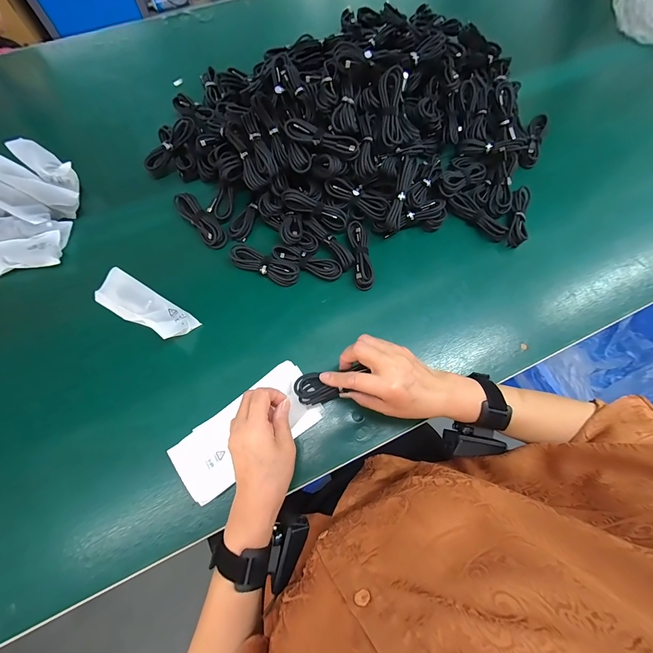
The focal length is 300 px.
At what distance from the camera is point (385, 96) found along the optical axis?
1.513 feet

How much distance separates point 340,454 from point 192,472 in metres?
0.182

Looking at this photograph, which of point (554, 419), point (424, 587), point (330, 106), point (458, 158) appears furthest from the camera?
point (458, 158)

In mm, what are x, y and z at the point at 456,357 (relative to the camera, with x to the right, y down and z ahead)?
(189, 45, 442)

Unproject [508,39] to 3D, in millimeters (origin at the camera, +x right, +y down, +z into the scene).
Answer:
(683, -1078, 1138)

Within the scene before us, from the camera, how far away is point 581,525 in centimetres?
21.9

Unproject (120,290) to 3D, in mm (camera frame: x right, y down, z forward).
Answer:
(-302, -52, 443)

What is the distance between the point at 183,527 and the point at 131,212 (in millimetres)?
503

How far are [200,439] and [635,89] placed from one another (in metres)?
1.212

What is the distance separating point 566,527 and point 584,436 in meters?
0.151

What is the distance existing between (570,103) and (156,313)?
1.255 meters

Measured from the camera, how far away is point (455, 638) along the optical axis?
177 mm

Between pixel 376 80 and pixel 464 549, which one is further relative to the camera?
pixel 376 80

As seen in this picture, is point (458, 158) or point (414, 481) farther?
point (458, 158)

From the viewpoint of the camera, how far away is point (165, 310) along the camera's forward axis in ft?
1.395

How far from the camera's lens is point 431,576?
0.221 meters

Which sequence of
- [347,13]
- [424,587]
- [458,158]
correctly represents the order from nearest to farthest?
[424,587], [458,158], [347,13]

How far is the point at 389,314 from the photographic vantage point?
46.5 centimetres

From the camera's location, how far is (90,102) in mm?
585

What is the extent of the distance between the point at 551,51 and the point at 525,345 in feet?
3.893

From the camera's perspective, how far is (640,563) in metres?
0.185

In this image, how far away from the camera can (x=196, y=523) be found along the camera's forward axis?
0.366 m
